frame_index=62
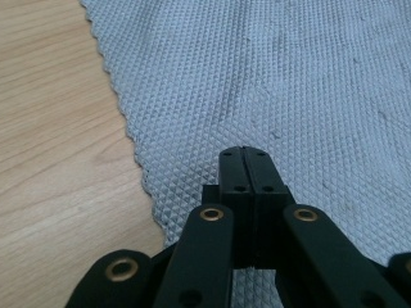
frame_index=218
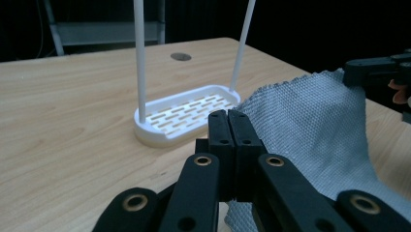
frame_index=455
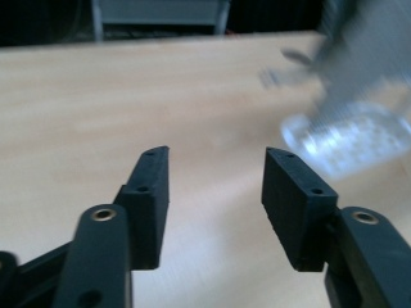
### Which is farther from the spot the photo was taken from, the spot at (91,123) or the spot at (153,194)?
The spot at (91,123) is further away.

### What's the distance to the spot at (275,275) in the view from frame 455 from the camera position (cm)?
I'd say 18.9 cm.

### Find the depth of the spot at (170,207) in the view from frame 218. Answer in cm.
The camera is 5.2 cm from the spot at (170,207) in the view from frame 218.

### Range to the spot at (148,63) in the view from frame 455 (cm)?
I'd estimate 37.6 cm.

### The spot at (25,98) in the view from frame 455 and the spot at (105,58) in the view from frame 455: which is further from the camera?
The spot at (105,58) in the view from frame 455, I'd say.

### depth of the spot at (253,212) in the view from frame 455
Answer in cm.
Roughly 22.4 cm.

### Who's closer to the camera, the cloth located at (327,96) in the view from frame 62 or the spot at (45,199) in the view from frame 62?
Going with the spot at (45,199) in the view from frame 62.

